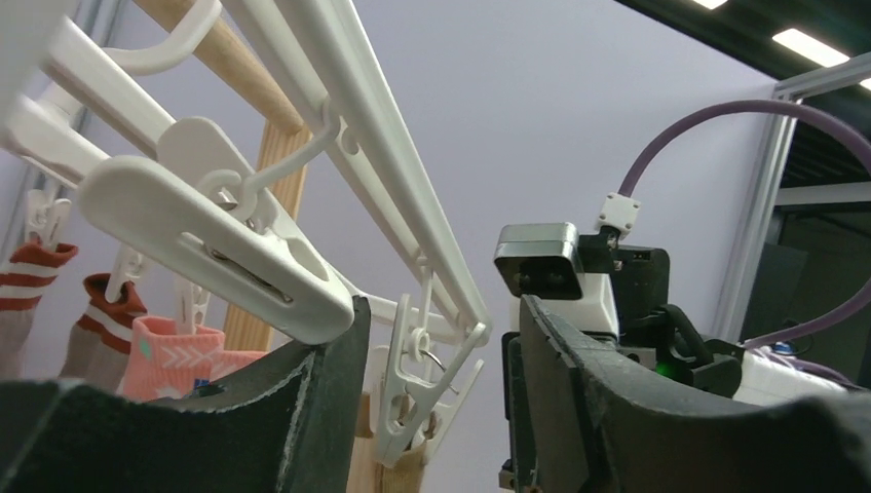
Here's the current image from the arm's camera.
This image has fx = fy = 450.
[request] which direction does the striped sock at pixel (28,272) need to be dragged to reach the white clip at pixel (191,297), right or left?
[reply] right
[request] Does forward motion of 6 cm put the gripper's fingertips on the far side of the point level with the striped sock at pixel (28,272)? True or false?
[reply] False
